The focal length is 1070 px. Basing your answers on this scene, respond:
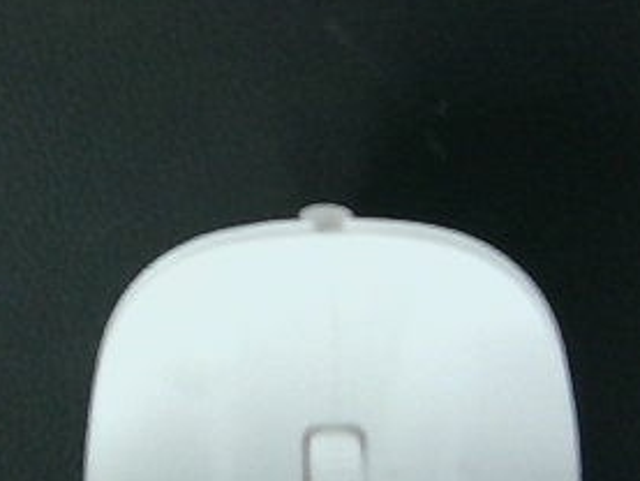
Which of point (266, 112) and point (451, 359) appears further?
point (266, 112)

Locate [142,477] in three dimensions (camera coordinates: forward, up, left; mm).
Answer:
(130, -29, 22)

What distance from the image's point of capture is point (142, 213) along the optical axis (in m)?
0.172

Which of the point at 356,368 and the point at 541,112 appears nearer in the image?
the point at 356,368

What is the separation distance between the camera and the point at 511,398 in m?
0.131

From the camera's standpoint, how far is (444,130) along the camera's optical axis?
17.1 cm

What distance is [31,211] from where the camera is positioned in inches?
6.75

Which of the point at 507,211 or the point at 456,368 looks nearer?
the point at 456,368

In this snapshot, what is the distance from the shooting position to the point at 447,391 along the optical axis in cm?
13.0

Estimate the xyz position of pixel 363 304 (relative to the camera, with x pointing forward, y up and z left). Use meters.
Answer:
(0.128, -0.008, -0.005)

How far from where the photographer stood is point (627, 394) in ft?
0.598

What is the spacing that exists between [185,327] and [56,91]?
5.9 centimetres

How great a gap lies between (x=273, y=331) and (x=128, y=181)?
0.178 ft

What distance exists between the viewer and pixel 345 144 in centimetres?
17.1

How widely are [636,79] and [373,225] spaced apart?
0.063m

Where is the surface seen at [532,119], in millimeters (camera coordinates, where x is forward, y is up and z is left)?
(171, 19, -33)

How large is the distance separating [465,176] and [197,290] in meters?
0.062

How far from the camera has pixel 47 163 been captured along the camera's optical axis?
17.0 centimetres

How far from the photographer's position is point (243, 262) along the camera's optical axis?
12.7cm
